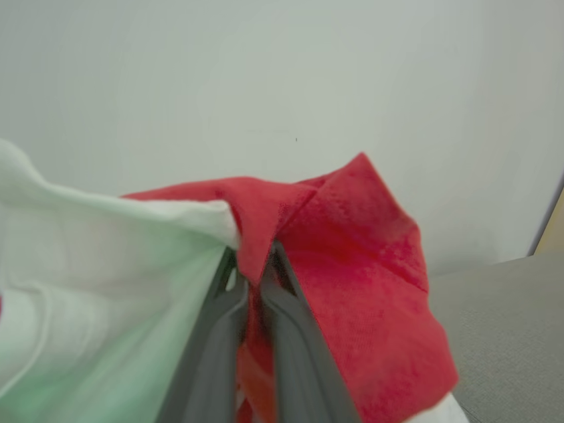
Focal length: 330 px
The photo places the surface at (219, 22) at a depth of 538 millimeters.
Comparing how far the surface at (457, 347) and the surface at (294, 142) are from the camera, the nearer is the surface at (457, 347).
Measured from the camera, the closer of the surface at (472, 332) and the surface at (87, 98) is the surface at (87, 98).
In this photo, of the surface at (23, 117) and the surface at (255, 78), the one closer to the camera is the surface at (23, 117).
